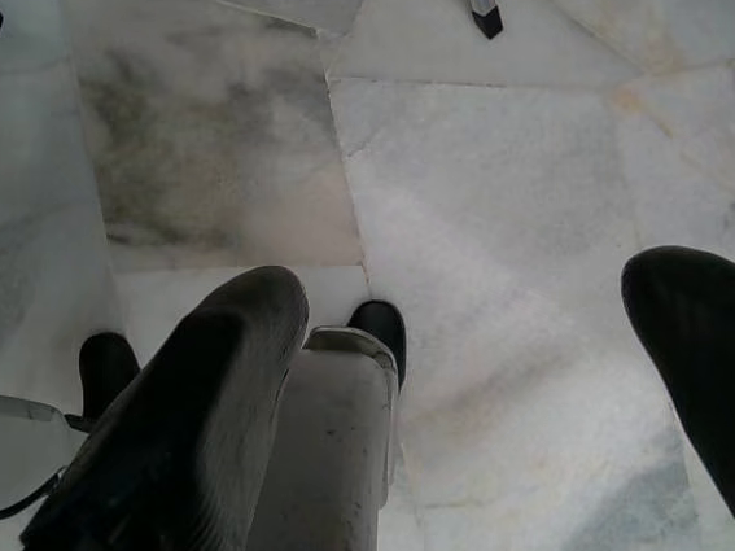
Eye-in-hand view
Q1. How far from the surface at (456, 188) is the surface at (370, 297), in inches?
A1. 6.4 inches

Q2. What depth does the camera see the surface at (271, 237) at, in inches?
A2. 24.4 inches

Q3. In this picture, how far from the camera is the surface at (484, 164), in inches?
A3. 23.7 inches

